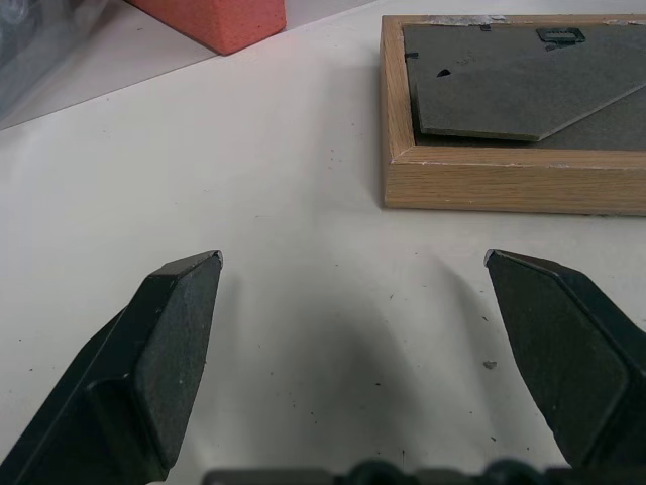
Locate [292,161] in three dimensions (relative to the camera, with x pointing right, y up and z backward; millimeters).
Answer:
(-13, 35, -168)

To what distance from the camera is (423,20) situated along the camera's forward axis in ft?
0.638

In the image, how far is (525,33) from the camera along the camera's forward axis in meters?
0.182

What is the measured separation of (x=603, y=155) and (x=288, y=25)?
20.4 cm

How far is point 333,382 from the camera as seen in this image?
10.7 cm

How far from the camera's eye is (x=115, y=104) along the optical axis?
211 millimetres

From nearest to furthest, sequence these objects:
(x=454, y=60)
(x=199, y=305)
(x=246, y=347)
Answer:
1. (x=199, y=305)
2. (x=246, y=347)
3. (x=454, y=60)

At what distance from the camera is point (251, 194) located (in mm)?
156

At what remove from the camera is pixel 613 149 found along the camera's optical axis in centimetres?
12.9

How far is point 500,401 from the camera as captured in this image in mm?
102

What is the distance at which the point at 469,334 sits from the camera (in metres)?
0.114

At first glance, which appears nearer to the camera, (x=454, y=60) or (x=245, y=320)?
(x=245, y=320)

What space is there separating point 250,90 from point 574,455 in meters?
0.203

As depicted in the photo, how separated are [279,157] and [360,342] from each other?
0.091 meters

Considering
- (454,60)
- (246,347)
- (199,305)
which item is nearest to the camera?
(199,305)

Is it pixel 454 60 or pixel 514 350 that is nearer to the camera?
pixel 514 350

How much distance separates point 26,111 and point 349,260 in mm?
175

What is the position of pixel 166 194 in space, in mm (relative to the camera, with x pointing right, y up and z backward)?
(-63, 20, -159)

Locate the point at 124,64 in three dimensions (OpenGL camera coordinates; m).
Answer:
(-0.113, 0.103, -0.224)

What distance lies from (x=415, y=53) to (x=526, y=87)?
51mm

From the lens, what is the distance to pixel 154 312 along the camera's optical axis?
2.68 inches

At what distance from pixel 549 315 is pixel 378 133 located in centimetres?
12.2

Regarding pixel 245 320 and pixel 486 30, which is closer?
pixel 245 320
